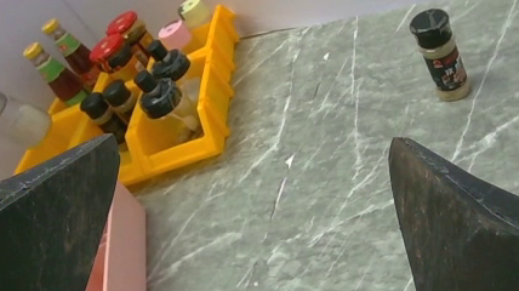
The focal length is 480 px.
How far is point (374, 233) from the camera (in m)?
0.473
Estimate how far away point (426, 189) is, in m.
0.114
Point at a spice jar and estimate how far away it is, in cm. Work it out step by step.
Pixel: (432, 30)
Endpoints: (426, 60), (457, 50)
Apparent span = sqrt((457 - 426)^2 + (60 - 50)^2) = 33 px
True span ≈ 3.4 cm
Depth = focal length * true span / apparent span = 480 * 3.4 / 33 = 49.5 cm
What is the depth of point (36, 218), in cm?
10.0
